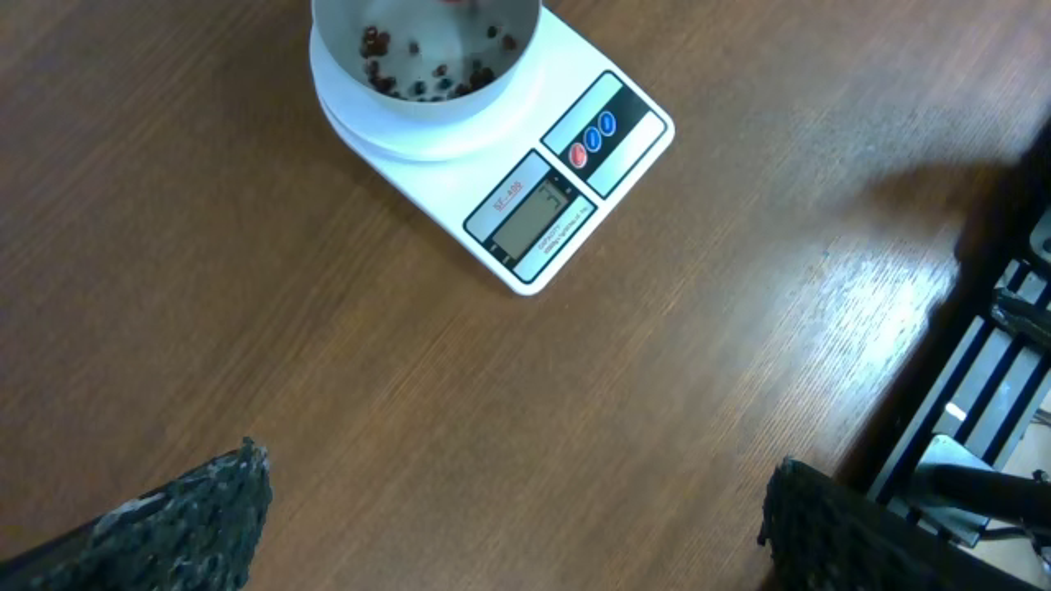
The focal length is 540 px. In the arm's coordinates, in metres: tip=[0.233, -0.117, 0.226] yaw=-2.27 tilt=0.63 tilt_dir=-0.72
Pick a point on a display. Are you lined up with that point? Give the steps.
Display: at (529, 215)
Going straight down, the gripper lands at: (518, 418)
Gap right in the picture ≈ 0.006 m
Gap up in the picture ≈ 0.122 m
Picture right, in the arm's axes = (cos(yaw), sin(yaw)) = (cos(-2.27), sin(-2.27)) = (-0.644, -0.765)
Picture up, in the arm's axes = (-sin(yaw), cos(yaw)) = (0.765, -0.644)
Move = gap right · picture right + gap up · picture up = 0.006 · (-0.644, -0.765) + 0.122 · (0.765, -0.644) = (0.089, -0.083) m
Target = tip + move = (0.233, -0.117) + (0.089, -0.083) = (0.322, -0.200) m
Length of the move = √(0.089² + (-0.083)²) = 0.122 m
Lined up (within 0.02 m)? 0.122 ≥ 0.02, so no
